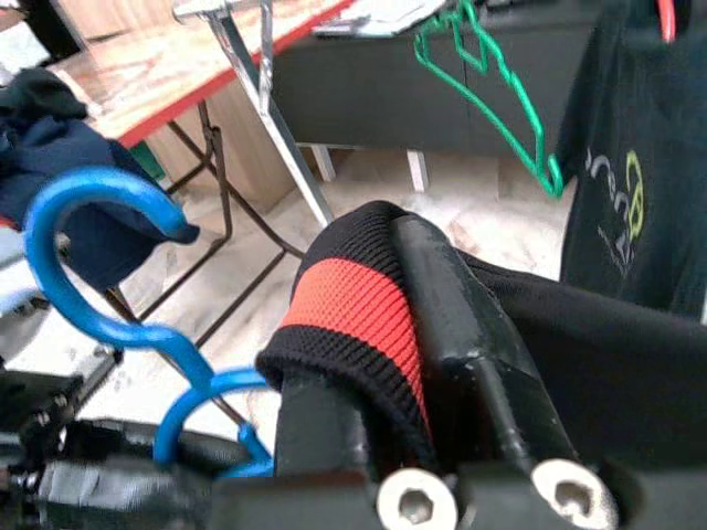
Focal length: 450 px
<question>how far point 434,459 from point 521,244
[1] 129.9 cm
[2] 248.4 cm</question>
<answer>1</answer>
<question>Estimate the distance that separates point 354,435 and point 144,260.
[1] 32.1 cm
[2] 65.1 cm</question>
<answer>2</answer>
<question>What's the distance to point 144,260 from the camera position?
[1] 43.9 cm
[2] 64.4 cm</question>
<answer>2</answer>
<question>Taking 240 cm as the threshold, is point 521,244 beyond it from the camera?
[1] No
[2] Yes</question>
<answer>1</answer>
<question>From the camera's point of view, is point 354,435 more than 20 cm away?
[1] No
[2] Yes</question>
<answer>1</answer>
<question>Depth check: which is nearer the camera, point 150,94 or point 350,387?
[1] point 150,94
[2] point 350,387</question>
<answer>2</answer>
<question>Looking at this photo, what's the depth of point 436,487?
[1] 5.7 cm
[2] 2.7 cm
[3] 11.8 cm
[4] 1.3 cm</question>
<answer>1</answer>
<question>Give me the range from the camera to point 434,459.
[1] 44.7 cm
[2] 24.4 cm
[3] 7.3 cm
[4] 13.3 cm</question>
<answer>3</answer>
